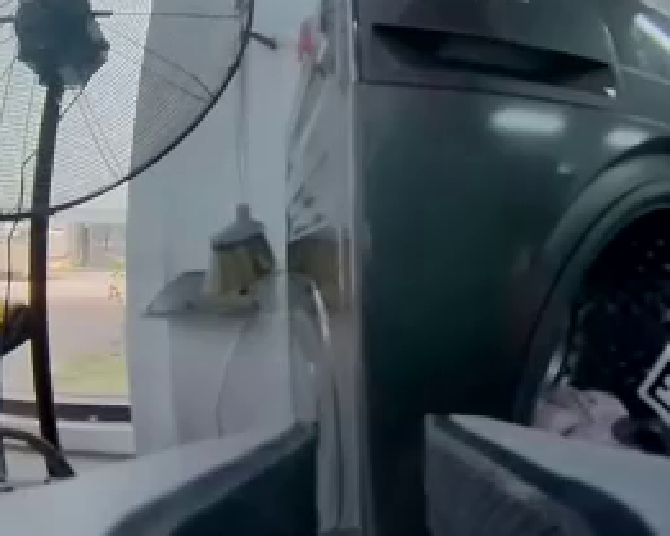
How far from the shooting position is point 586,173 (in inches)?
8.99

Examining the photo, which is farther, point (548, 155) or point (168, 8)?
point (168, 8)

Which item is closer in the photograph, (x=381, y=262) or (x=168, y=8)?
(x=381, y=262)

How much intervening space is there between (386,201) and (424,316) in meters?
0.07

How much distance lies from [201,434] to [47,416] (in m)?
0.30

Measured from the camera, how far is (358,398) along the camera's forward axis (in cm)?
21.1

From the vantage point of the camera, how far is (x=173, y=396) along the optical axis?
2.402 feet

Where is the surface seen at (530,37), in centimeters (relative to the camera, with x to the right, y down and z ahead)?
(13.2, -15.6, 21.7)

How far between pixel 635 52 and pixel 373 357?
31.8 cm

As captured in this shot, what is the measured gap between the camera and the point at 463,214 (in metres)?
0.21

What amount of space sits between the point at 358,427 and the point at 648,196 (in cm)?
28.2

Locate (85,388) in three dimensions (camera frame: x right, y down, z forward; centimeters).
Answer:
(-85.3, 42.7, 120.4)

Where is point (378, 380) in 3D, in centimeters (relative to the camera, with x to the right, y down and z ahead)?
(2.4, 6.2, 21.0)

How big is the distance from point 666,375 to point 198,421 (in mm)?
748

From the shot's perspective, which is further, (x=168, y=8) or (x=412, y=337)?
(x=168, y=8)

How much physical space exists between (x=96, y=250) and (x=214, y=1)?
0.87 meters

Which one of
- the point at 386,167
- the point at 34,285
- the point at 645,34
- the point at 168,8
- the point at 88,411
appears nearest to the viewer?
the point at 386,167

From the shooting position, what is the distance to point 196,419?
0.73m

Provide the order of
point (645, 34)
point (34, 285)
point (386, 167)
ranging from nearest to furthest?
point (386, 167) < point (645, 34) < point (34, 285)

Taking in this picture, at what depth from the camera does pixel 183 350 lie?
723mm

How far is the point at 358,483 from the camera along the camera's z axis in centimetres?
21.4

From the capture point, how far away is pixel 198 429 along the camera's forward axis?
0.73 m

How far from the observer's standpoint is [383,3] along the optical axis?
20.3 cm
